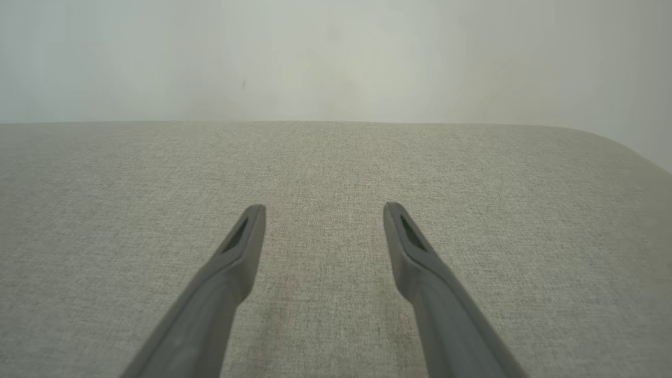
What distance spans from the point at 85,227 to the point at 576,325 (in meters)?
0.27

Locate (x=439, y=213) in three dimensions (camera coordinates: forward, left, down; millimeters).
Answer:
(193, -67, 16)

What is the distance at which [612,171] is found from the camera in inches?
10.02

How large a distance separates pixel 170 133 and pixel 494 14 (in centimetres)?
46.8

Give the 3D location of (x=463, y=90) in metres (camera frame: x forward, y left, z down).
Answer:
(0.487, -0.211, -0.164)

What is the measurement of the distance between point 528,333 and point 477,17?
452mm

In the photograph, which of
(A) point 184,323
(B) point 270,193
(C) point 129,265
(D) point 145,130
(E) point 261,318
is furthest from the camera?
(D) point 145,130

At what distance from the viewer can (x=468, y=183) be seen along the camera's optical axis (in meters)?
0.22

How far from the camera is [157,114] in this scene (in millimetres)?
531

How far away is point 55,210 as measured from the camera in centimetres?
18.8

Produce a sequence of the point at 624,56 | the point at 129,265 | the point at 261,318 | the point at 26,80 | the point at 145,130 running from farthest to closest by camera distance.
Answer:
the point at 26,80 > the point at 624,56 > the point at 145,130 > the point at 129,265 > the point at 261,318

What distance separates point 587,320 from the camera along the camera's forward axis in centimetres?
13.5

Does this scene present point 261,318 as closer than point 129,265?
Yes

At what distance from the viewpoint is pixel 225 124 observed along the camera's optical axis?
0.33 metres

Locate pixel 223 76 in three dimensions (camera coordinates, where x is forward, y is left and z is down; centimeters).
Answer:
(48.8, 18.9, -18.9)

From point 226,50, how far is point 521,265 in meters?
0.49

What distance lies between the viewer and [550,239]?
178 mm

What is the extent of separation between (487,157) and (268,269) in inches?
8.43

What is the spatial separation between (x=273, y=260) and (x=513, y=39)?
1.616 feet

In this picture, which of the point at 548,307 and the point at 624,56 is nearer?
the point at 548,307

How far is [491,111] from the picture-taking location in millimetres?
504

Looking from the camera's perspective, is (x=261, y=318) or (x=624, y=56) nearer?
(x=261, y=318)

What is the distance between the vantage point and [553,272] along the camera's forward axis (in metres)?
0.16
